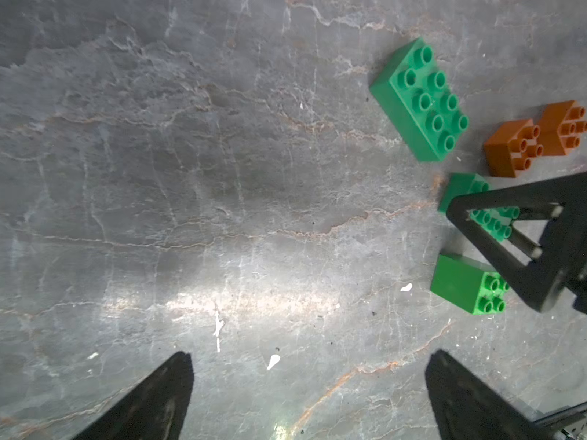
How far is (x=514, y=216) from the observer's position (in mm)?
194

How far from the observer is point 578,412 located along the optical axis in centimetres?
38.5

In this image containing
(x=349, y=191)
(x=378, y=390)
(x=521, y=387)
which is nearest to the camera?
(x=349, y=191)

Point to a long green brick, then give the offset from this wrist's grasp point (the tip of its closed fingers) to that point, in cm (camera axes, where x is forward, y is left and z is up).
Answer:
(419, 101), offset (4.3, -6.7, 11.5)

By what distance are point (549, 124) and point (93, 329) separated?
1.168ft

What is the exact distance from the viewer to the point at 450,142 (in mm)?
154

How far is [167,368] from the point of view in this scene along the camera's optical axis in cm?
8.4

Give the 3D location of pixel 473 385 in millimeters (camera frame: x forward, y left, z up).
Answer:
(68, -53, -45)

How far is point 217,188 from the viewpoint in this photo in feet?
0.437

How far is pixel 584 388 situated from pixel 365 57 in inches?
24.68

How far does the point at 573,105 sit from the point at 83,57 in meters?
0.338

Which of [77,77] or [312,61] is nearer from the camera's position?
[77,77]

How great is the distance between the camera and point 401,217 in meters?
0.179

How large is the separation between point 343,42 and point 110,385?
8.53 inches

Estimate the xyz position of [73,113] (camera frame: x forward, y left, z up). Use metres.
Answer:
(0.109, 0.091, 0.042)

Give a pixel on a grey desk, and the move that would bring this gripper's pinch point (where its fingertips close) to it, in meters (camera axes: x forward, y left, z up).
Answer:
[149, 191], offset (0.029, 0.075, 0.064)

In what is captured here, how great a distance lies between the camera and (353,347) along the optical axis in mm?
187

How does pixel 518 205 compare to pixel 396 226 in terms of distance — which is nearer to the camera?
pixel 518 205

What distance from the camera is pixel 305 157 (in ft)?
0.478
